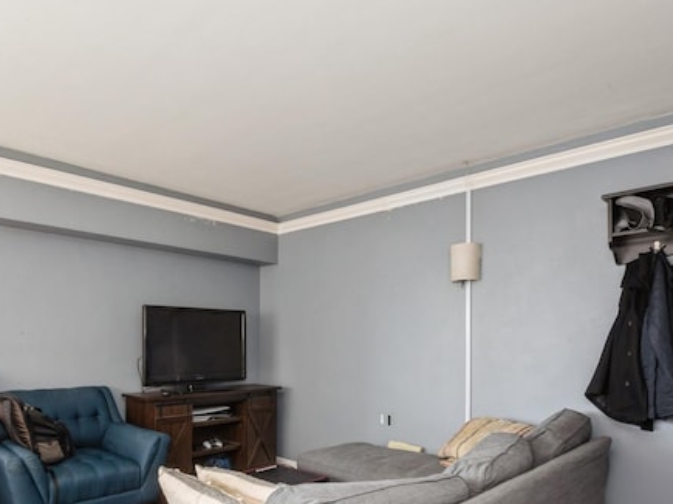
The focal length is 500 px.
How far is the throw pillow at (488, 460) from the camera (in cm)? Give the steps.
Opposite edges: (446, 474), (524, 437)
True span ≈ 33.1 cm
Span in pixels = √((524 - 446)² + (474 - 437)²) = 86 px
Distance = focal length × true span / span in pixels = 500 × 33.1 / 86 = 192.4 cm
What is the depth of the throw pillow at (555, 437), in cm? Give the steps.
Opposite edges: (530, 448), (590, 418)
True span ≈ 33.7 cm
Span in pixels = √((590 - 530)² + (448 - 418)²) = 67 px
Distance = focal length × true span / span in pixels = 500 × 33.7 / 67 = 251.5 cm
